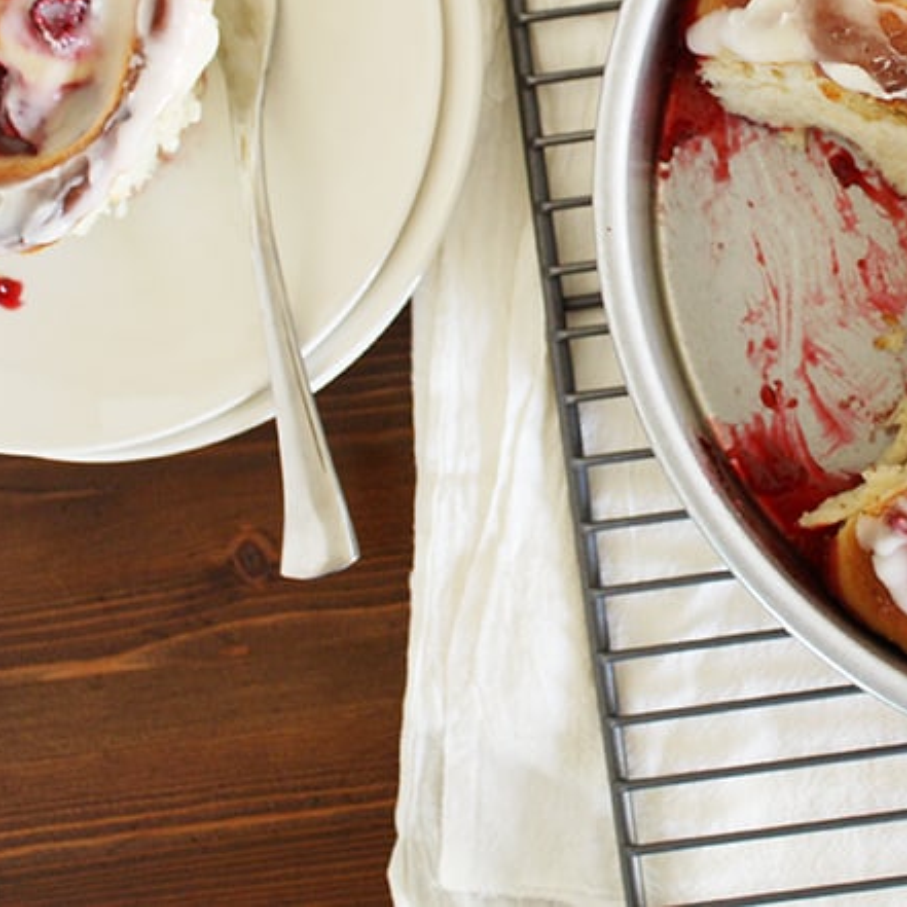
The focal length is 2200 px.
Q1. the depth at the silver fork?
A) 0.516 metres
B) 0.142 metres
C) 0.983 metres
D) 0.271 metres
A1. A) 0.516 metres

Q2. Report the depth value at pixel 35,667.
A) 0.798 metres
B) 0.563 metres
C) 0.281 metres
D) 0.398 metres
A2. B) 0.563 metres

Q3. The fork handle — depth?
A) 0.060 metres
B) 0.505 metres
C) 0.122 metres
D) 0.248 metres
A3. B) 0.505 metres

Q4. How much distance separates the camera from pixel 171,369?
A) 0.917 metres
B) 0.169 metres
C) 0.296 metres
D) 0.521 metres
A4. D) 0.521 metres

